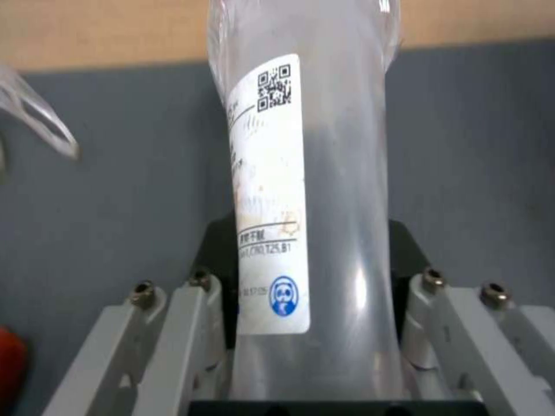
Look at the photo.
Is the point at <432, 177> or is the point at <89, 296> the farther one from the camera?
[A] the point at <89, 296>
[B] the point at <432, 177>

B

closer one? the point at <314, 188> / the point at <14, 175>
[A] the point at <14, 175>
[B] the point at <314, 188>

B

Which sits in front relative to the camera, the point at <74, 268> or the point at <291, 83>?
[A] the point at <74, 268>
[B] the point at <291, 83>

B

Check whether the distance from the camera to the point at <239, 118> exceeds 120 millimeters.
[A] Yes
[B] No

B

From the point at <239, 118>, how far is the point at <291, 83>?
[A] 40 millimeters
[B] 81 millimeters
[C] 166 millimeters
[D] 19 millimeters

D

